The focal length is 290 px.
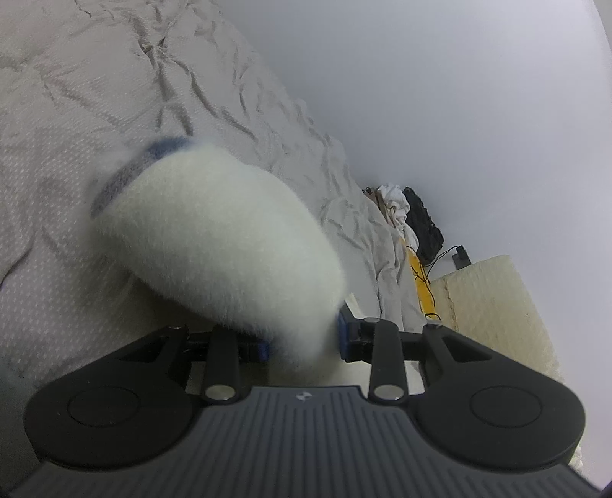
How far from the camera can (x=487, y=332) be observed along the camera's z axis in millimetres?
923

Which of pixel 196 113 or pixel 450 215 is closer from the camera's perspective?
pixel 196 113

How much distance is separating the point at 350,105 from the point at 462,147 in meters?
0.636

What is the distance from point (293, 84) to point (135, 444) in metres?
1.413

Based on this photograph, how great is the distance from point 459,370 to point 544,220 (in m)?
1.665

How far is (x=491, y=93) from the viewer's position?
106.5cm

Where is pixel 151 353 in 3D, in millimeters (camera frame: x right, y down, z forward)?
(-53, 39, 80)

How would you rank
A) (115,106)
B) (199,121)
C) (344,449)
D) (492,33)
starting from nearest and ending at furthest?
(344,449) < (115,106) < (199,121) < (492,33)

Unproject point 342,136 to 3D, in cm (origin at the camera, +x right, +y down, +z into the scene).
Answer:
(17.8, -51.8, 134.6)

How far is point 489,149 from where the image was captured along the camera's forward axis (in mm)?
1248

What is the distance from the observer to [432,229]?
1.488 meters

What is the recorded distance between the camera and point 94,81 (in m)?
0.202

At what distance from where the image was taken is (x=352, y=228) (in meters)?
0.796

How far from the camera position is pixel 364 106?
1.239 meters

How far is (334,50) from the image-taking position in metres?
1.087

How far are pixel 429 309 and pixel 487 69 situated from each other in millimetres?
1207

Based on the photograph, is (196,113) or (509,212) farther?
(509,212)
